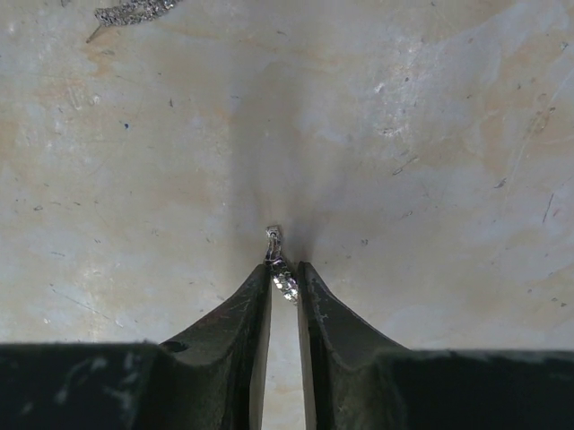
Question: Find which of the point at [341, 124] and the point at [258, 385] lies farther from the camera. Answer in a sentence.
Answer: That's the point at [341, 124].

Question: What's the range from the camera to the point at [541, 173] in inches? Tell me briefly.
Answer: 5.1in, roughly.

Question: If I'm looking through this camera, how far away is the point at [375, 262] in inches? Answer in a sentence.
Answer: I'd say 5.8in.

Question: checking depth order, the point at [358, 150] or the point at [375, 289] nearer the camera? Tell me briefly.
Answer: The point at [358, 150], by the look of it.

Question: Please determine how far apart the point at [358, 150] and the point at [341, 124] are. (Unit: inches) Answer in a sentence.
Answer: It's about 0.4in.

